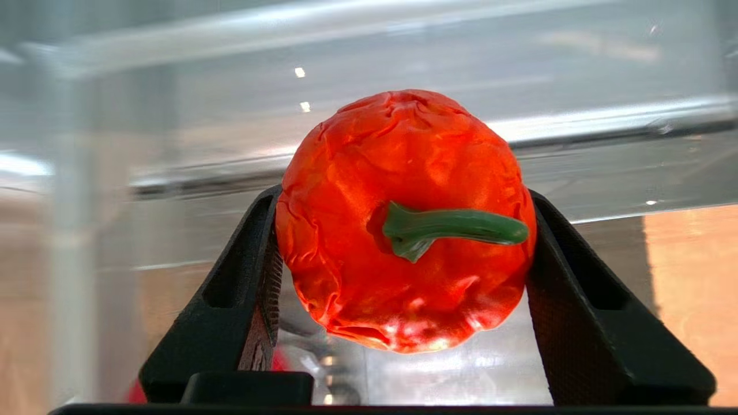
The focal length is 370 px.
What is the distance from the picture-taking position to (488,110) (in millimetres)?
245

